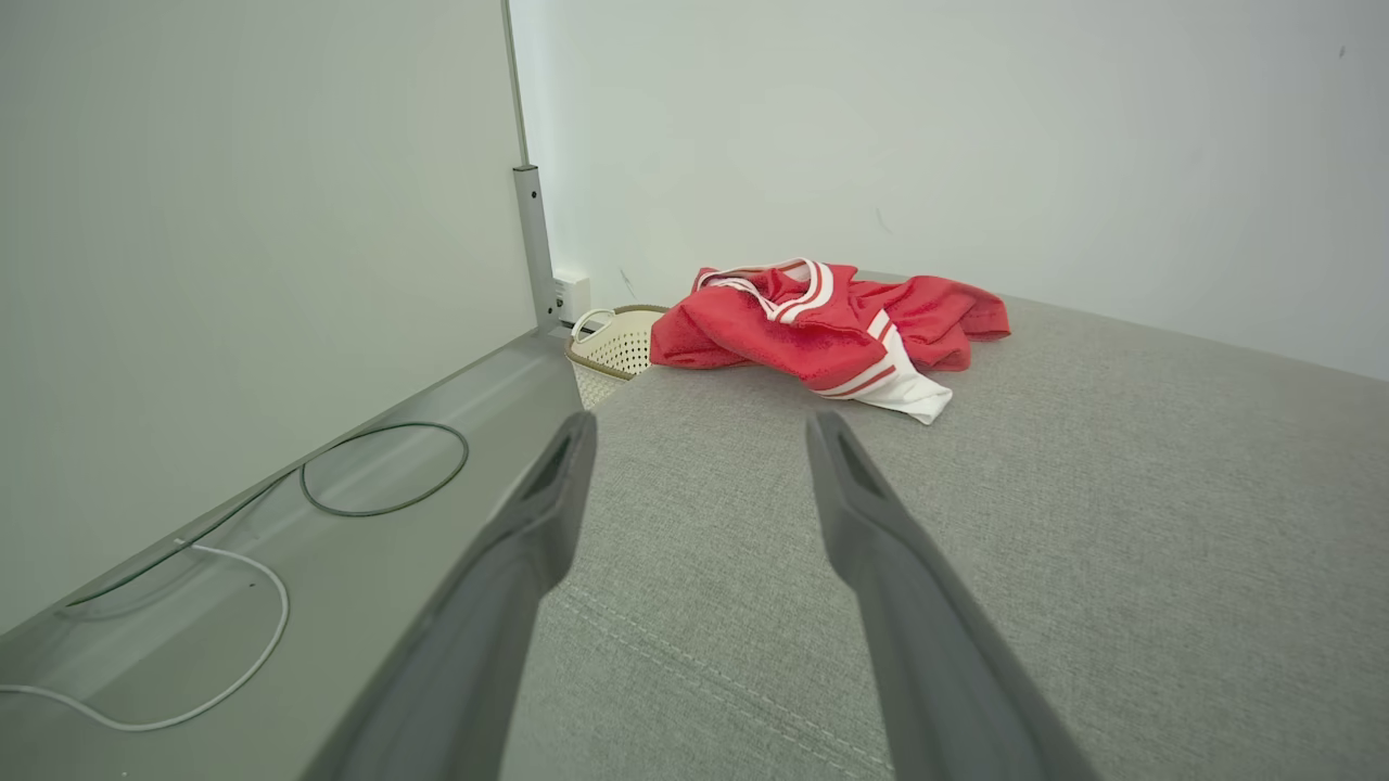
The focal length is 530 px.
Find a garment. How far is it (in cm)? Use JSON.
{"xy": [835, 324], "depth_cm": 30.1}
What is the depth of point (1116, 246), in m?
0.57
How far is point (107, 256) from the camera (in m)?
0.49
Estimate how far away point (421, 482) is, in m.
0.80
